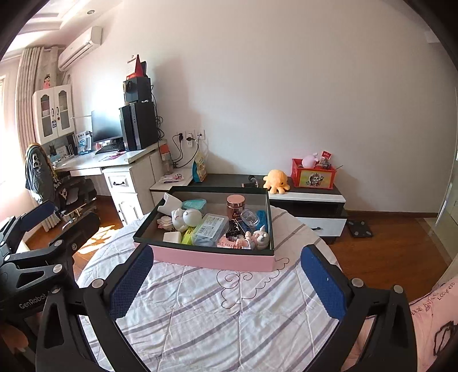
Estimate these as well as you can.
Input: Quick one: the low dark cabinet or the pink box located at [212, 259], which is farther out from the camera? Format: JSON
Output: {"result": "low dark cabinet"}
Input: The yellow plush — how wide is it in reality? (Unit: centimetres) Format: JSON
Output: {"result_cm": 18}
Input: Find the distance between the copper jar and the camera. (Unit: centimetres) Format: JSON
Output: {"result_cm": 43}
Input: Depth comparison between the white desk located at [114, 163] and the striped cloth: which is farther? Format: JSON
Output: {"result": "white desk"}
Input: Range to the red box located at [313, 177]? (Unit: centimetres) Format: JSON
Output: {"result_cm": 121}
